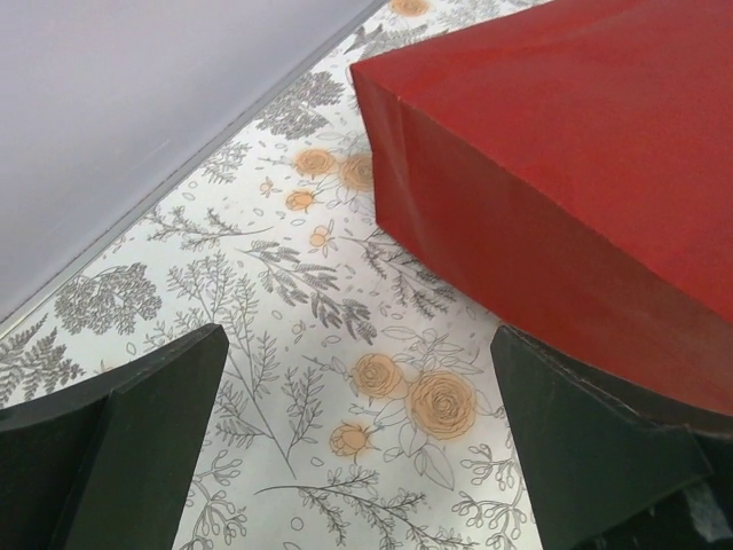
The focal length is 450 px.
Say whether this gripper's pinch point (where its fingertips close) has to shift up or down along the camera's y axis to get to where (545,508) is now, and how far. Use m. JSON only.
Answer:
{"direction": "down", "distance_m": 0.038}

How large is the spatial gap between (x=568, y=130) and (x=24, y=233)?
0.335 meters

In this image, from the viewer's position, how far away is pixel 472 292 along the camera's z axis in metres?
0.254

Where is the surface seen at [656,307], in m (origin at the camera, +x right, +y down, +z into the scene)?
(0.083, 0.007, 0.127)

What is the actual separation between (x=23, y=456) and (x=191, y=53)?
365mm

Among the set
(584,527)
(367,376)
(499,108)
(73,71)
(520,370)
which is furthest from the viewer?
(73,71)

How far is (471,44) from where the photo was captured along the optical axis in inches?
8.68

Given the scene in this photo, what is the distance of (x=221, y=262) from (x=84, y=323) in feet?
0.299

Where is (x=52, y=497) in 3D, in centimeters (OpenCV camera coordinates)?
(-4.9, 3.4, 6.9)

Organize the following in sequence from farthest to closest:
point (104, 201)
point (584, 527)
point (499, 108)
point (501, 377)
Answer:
point (104, 201)
point (499, 108)
point (501, 377)
point (584, 527)

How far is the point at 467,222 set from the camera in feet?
0.677

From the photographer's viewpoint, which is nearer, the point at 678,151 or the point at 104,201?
the point at 678,151

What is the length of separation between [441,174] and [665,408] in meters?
0.142

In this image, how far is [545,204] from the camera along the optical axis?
14.7cm

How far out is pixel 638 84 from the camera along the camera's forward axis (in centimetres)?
17.0

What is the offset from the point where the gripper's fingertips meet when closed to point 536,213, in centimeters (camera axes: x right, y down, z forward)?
(6.2, -4.2, 0.5)

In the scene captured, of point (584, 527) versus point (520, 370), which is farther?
point (520, 370)

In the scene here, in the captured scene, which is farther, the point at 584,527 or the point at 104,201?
the point at 104,201

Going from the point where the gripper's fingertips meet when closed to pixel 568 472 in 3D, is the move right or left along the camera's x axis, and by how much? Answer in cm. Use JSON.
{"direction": "right", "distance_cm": 4.8}

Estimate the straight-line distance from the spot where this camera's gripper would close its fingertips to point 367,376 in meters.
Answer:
0.116

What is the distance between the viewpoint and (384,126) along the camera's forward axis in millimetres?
232

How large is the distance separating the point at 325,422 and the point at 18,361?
0.189 metres

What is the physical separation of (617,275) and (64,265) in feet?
1.074

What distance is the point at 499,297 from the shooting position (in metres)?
0.225

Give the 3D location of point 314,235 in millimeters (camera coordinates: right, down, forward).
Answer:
(-38, -32, 310)

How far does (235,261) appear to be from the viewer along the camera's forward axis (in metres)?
0.299

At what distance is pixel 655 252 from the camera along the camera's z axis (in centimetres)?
12.2
